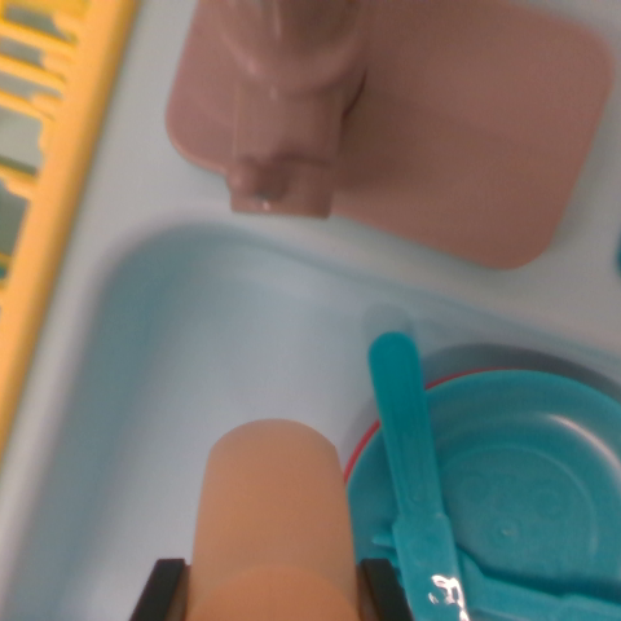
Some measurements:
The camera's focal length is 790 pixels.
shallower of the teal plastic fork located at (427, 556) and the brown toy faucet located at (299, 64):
The brown toy faucet
